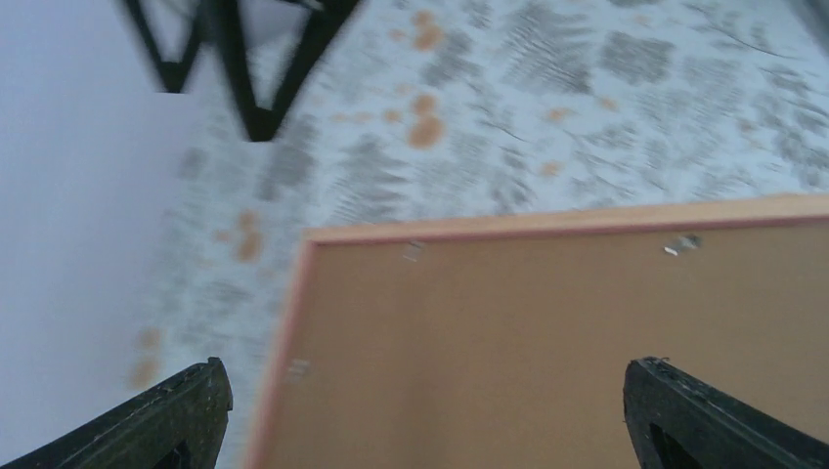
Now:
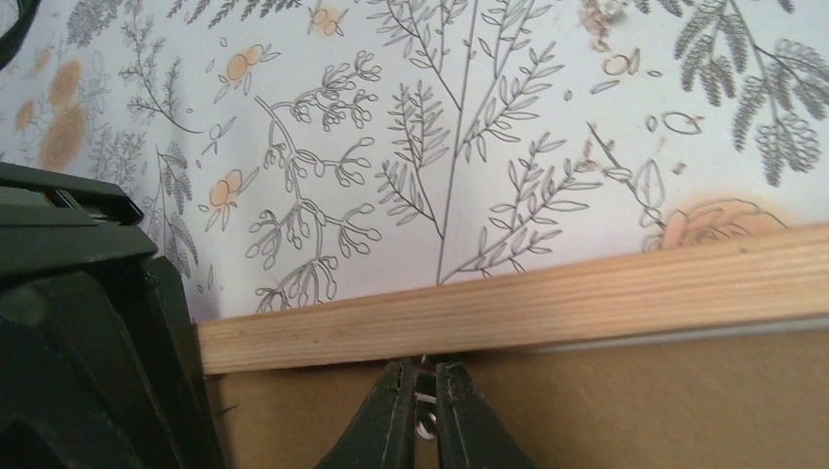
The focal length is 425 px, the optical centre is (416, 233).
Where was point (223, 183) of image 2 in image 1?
[547, 164]
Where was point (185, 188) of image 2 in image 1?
[523, 164]
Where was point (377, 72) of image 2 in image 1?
[635, 130]
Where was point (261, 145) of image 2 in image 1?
[567, 150]
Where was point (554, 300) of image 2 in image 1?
[724, 208]
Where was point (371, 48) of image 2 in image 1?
[632, 120]
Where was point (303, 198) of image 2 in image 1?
[596, 175]
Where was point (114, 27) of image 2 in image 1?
[460, 82]
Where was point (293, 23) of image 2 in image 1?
[586, 102]
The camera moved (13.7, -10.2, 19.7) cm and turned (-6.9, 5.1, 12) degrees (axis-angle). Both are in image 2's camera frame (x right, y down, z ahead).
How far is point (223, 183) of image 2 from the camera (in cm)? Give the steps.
Same point in image 1: (547, 164)
Lens distortion: small
With the camera's turn undone = (547, 164) rotated by (6.9, -5.1, -12) degrees = (488, 90)
Shift in x = 488 - 223 = 265 px
Pixels from centre = 488 - 416 = 72 px
Depth = (focal length · move right - pixels from centre · move ahead) / shift = (425 · 13.7 - 72 · 19.7) / 265 = (5822.5 - 1418.4) / 265 = 4404.1 / 265 = 16.6 cm
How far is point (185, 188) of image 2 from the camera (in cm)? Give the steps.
Same point in image 1: (523, 164)
Lens distortion: small
With the camera's turn undone = (523, 164) rotated by (6.9, -5.1, -12) degrees = (464, 95)
Shift in x = 464 - 185 = 279 px
Pixels from centre = 464 - 416 = 48 px
Depth = (focal length · move right - pixels from centre · move ahead) / shift = (425 · 13.7 - 48 · 19.7) / 279 = (5822.5 - 945.6) / 279 = 4876.9 / 279 = 17.5 cm
